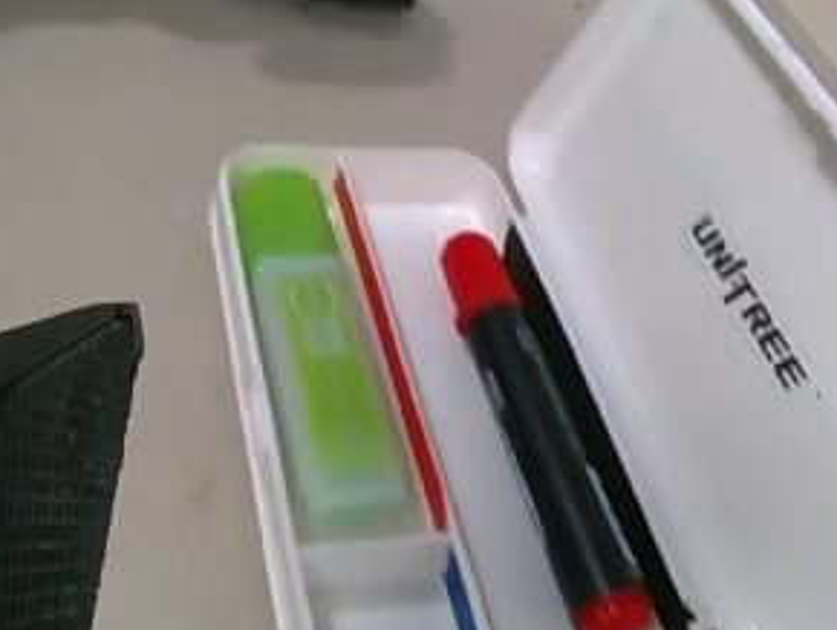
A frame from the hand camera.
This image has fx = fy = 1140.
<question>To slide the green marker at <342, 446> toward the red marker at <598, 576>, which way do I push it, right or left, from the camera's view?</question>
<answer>Right</answer>
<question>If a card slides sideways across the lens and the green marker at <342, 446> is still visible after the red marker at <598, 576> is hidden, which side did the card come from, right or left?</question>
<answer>Right</answer>
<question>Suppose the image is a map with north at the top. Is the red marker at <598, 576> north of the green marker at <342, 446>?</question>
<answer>No</answer>
